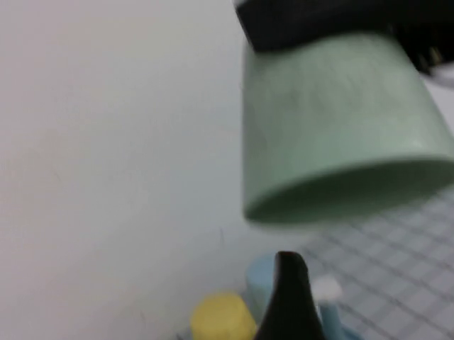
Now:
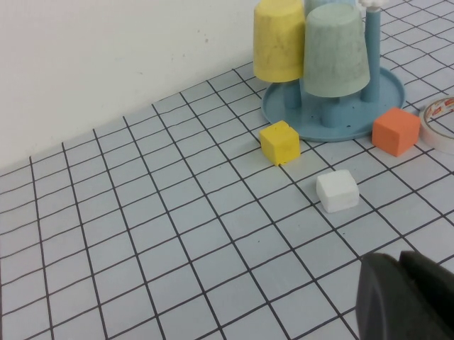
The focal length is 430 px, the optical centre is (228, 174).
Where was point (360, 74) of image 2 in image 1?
out of view
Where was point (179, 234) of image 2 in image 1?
out of view
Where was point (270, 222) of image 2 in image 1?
out of view
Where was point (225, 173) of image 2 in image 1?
out of view
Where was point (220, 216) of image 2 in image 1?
out of view
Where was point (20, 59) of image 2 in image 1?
out of view
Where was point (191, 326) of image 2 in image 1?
out of view
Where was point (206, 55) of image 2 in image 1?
[151, 330]
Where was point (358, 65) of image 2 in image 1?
out of view
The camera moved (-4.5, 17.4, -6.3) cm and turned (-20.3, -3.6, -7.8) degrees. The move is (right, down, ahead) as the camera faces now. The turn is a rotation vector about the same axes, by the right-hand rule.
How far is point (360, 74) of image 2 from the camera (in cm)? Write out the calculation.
Same point in image 1: out of view, so can't triangulate
Depth ≈ 49.8 cm
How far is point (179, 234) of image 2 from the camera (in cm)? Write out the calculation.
Same point in image 1: out of view, so can't triangulate
Depth ≈ 47.4 cm
